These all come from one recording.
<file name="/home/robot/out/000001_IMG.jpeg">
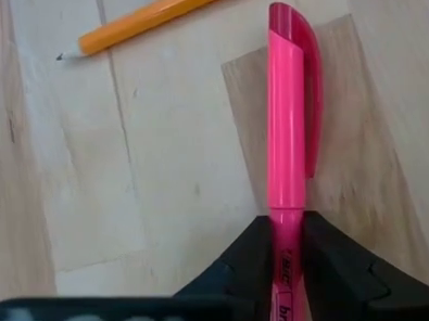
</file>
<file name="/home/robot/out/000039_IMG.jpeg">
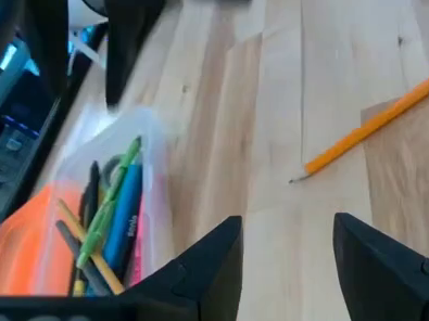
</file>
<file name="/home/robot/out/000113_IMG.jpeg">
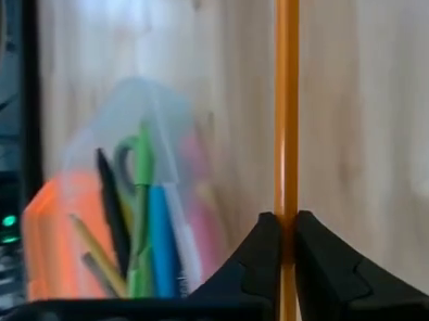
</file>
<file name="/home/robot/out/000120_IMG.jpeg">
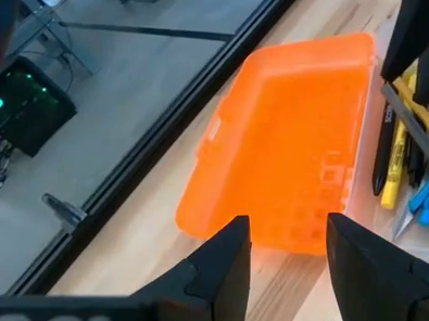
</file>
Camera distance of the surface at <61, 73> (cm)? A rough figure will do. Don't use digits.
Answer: Two hundred ninety-seven centimetres
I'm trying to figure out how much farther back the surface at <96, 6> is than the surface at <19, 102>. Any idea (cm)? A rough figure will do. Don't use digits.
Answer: One hundred forty-five centimetres
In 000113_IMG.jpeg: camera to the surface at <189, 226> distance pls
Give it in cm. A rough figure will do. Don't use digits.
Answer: Seventeen centimetres
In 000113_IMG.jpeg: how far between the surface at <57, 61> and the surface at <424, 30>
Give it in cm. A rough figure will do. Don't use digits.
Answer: Thirty-seven centimetres
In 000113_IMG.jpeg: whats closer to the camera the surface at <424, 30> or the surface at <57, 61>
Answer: The surface at <424, 30>
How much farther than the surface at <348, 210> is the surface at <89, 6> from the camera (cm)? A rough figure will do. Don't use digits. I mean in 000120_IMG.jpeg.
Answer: Three hundred seventy-nine centimetres
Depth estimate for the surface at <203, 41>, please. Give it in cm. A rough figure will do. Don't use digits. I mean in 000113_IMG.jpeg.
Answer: Twenty-one centimetres
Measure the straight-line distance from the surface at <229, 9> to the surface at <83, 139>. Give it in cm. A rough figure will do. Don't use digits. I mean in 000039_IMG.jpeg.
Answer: Twenty-seven centimetres
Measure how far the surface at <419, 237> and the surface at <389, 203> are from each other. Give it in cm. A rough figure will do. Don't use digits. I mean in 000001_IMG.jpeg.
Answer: One centimetre
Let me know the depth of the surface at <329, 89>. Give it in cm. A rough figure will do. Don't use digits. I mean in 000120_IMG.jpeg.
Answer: Thirty-three centimetres
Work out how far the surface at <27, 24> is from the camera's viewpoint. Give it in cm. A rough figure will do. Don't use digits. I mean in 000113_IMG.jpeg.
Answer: Forty-six centimetres
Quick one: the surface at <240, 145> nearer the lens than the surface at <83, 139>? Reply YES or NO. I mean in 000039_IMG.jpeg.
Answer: YES
